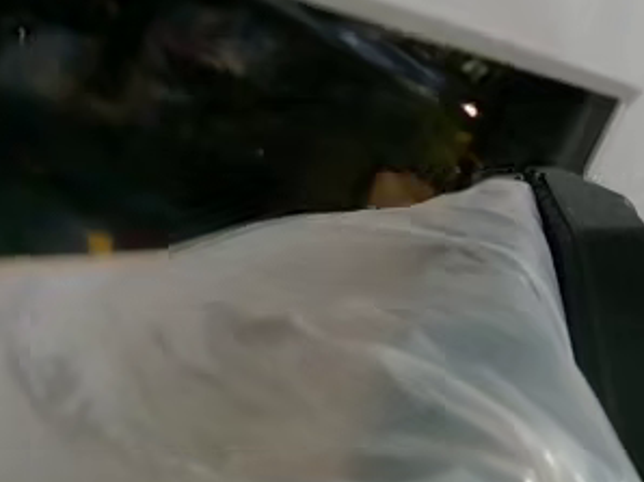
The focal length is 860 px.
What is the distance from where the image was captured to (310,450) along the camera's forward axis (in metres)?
0.077

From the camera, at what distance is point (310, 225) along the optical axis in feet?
0.349

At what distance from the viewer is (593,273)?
76mm

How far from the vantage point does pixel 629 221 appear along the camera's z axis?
8.4 centimetres

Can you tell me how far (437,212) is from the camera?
0.303ft

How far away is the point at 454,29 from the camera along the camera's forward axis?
1.062m
